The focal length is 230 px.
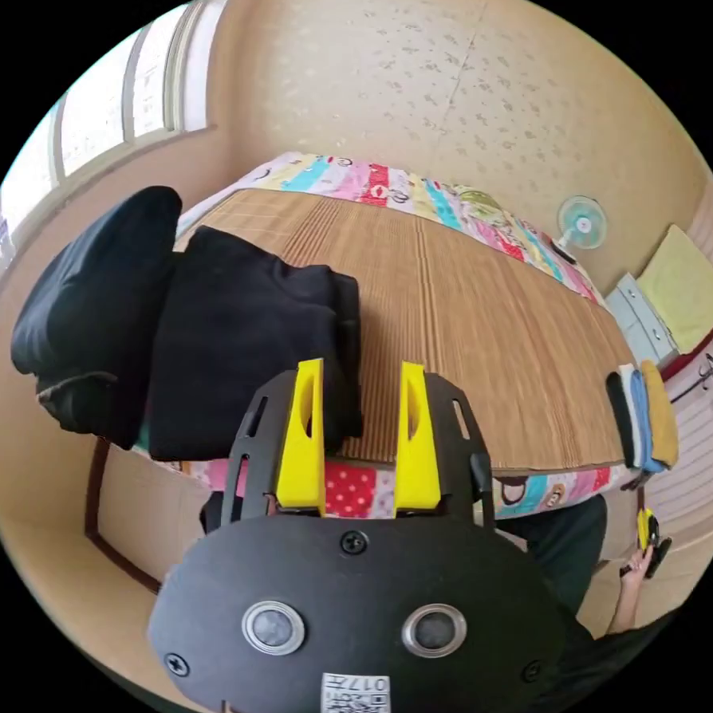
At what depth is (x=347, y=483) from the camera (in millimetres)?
271

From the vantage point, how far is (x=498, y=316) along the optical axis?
1.712ft

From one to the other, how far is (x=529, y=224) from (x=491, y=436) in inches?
74.55

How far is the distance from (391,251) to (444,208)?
68.0 cm

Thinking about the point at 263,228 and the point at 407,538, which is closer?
the point at 407,538

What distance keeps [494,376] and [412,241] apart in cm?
48.1

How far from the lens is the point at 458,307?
0.502m

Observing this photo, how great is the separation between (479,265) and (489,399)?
518 millimetres

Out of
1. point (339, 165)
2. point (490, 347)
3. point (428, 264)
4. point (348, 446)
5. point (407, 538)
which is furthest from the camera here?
point (339, 165)

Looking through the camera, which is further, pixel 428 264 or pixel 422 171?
pixel 422 171

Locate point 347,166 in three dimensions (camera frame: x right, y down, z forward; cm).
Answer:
(-6.4, -115.5, 109.1)

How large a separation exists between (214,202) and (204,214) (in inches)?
4.17

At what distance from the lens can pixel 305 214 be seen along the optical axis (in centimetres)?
63.8

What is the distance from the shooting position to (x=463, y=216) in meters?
0.967

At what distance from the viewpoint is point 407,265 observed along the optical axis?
1.833 feet

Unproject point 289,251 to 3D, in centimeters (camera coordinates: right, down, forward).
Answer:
(-16.4, -25.9, 51.2)

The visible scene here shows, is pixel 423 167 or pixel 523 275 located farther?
pixel 423 167

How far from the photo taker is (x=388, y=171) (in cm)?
115.3

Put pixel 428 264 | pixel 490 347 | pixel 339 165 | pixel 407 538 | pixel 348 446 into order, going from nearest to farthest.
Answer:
pixel 407 538 → pixel 348 446 → pixel 490 347 → pixel 428 264 → pixel 339 165

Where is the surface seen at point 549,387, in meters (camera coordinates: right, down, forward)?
(0.462, 0.068, 0.419)

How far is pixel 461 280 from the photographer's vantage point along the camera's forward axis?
1.888 ft

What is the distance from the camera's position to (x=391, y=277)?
0.518 m

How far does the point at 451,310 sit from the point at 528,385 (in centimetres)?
24.6
